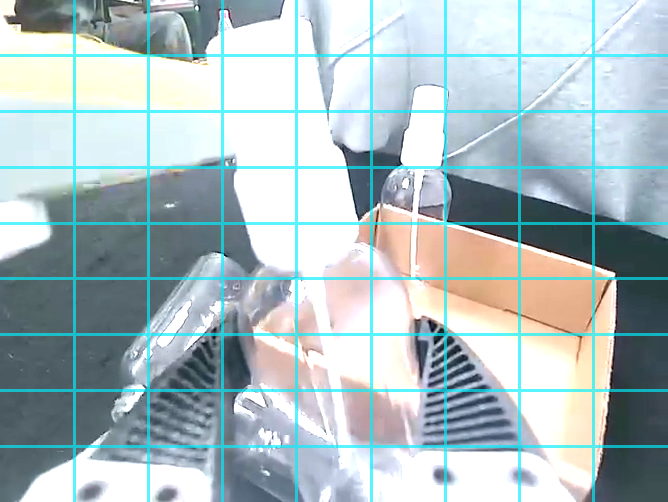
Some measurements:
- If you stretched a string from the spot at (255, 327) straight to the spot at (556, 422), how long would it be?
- Approximately 21.4 cm.
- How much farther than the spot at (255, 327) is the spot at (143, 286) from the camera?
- Approximately 22.4 cm.
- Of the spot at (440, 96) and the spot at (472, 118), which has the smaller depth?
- The spot at (440, 96).
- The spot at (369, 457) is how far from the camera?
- Approximately 11.5 cm.
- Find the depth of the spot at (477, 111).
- Approximately 44.0 cm.
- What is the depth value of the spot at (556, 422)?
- Approximately 25.7 cm.
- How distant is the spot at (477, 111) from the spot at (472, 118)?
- Approximately 1.0 cm.
